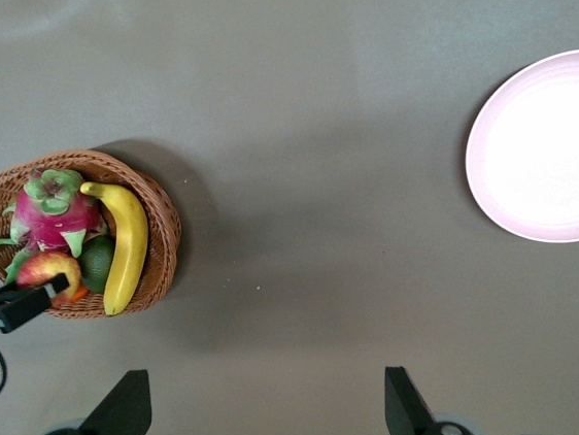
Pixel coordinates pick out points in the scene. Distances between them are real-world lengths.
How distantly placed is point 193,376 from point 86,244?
0.29 metres

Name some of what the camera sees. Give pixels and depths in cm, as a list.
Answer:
- pink plate [553,146]: 42.0 cm
- dark green fruit [93,260]: 56.1 cm

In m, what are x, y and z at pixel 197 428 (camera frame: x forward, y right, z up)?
(0.709, -0.167, -0.382)

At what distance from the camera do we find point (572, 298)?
18.36 inches

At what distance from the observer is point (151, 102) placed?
542mm

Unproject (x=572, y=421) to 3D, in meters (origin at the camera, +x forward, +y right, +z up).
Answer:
(0.511, 0.374, -0.269)

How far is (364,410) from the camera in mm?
598

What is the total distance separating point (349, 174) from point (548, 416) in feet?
1.38

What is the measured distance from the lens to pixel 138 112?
0.55m

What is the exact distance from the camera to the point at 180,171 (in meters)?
0.56

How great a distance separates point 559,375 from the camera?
1.632 feet

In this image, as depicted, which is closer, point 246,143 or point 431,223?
point 431,223

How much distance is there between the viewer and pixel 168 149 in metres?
0.56

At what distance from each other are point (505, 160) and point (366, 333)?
11.33 inches

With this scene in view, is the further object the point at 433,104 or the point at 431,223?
the point at 431,223

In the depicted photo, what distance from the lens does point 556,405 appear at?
1.674 feet

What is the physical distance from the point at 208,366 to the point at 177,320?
95mm

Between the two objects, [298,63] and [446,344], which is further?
[446,344]
